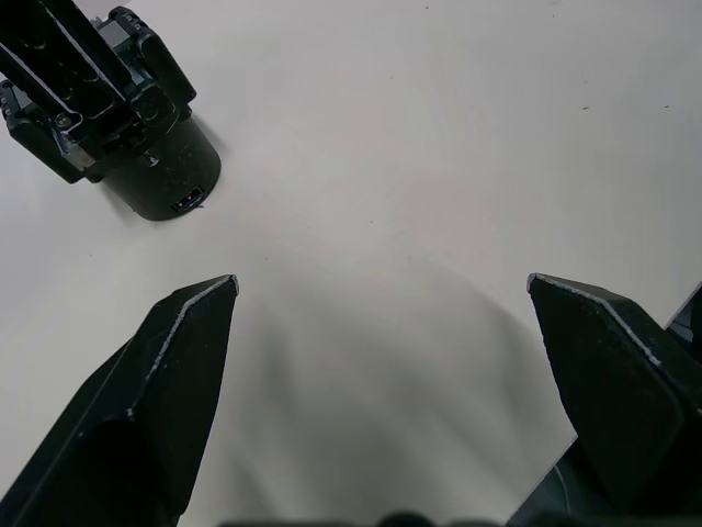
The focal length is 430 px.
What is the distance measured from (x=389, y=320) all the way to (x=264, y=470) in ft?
0.18

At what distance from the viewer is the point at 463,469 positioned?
0.358ft

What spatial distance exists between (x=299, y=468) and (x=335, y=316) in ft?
0.15

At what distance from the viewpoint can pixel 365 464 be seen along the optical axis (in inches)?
4.51

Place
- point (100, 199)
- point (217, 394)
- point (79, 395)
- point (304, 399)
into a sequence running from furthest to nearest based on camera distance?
point (100, 199), point (304, 399), point (217, 394), point (79, 395)

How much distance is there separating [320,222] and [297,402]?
6.5 centimetres

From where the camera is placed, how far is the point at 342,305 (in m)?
0.14

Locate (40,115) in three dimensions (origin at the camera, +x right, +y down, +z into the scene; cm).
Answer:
(-9.7, -4.6, 13.4)

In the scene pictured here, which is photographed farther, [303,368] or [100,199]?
[100,199]

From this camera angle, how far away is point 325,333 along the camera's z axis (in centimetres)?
13.6

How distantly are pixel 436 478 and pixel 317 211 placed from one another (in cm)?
9.7

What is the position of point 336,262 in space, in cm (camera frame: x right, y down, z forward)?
(-0.5, 0.0, 14.9)

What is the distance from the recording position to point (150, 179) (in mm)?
166

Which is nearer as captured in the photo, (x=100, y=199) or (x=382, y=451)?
(x=382, y=451)

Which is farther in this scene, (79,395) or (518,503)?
(518,503)

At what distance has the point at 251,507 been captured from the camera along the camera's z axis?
11.3 centimetres

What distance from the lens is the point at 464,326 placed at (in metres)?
0.13

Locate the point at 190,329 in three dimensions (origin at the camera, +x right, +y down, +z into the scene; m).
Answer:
(-0.027, 0.011, 0.074)

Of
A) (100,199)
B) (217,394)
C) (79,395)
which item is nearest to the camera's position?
(79,395)

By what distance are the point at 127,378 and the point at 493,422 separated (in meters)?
0.09

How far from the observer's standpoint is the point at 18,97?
13.5 cm

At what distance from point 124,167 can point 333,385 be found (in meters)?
0.11

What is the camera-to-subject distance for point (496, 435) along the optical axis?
0.11 m
